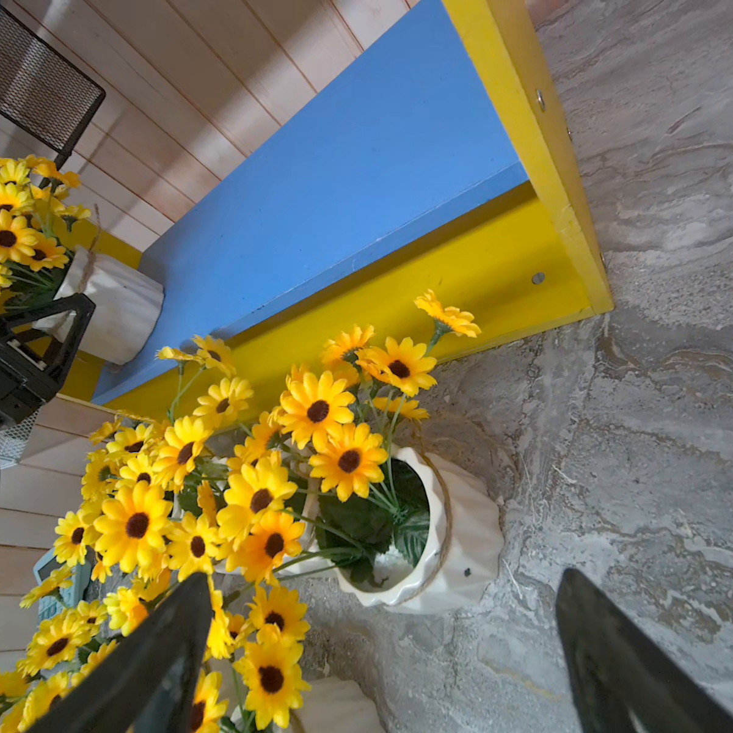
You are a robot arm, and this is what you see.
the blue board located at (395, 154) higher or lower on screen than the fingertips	higher
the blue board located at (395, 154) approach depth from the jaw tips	8.7 inches
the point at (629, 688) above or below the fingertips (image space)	below
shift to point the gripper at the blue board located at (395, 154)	0.1 inches right, 3.2 inches up
